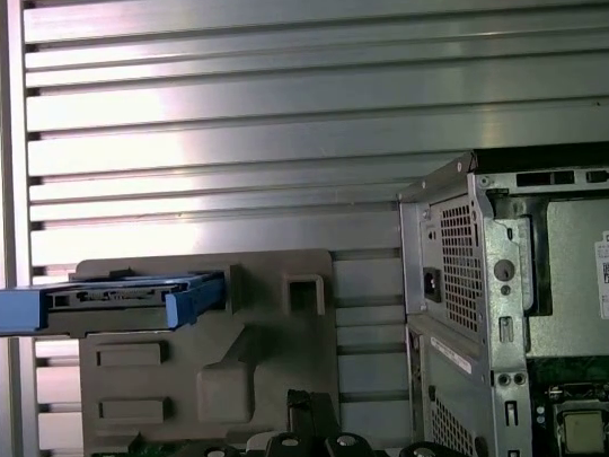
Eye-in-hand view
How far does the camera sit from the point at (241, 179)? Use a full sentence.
The camera is separated from the point at (241, 179) by 381 millimeters.
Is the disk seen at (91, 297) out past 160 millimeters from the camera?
Yes.
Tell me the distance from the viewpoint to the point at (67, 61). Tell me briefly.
The point at (67, 61) is at a depth of 386 millimeters.
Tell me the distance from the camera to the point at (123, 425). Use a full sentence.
The distance between the lens and the point at (123, 425) is 361 millimeters.
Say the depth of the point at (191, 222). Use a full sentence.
The z-distance from the camera to the point at (191, 222) is 379 millimeters.
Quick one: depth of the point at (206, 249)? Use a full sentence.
The camera is separated from the point at (206, 249) by 378 millimeters.
